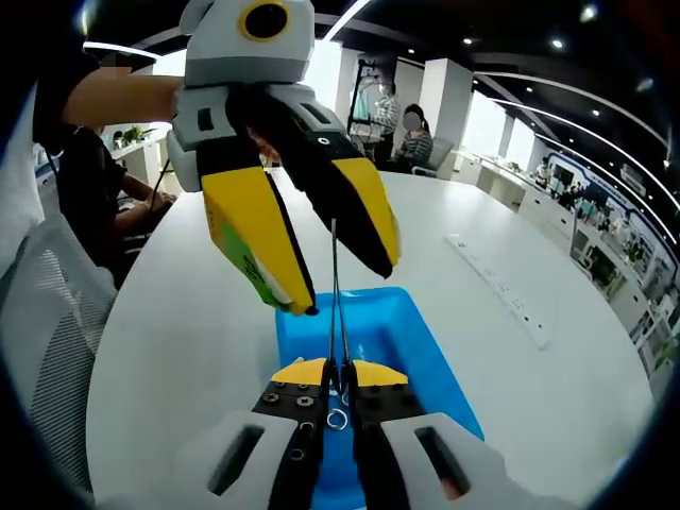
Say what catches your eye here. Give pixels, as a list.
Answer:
- tweezers [335, 288]

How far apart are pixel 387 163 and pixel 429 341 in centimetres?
226.3

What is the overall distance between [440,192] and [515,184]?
8.553ft

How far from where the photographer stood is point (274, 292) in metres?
0.07

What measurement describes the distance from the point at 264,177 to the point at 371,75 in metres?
2.01

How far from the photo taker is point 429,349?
0.17 metres

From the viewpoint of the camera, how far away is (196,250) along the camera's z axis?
0.29m

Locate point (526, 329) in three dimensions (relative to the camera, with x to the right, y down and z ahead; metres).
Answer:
(0.279, 0.106, 0.240)

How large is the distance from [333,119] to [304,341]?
18.7 centimetres

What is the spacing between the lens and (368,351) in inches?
8.10

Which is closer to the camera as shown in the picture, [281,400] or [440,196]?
[281,400]

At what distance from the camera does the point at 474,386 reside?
17.7 cm

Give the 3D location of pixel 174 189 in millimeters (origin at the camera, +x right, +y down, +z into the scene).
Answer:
(-2259, -952, 2326)

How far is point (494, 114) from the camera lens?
3438 millimetres

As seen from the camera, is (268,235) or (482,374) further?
(482,374)

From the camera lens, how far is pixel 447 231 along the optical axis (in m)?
0.45

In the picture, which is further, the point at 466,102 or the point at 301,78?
the point at 466,102

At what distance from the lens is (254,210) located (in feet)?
0.21
